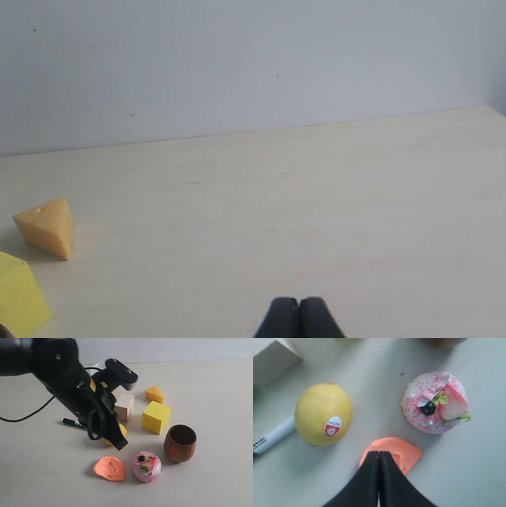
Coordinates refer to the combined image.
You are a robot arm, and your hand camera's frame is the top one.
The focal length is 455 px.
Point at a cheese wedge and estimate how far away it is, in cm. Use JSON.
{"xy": [46, 227], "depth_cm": 41.6}
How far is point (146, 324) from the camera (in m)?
0.354
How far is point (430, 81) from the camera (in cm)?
67.6
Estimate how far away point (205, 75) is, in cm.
63.2
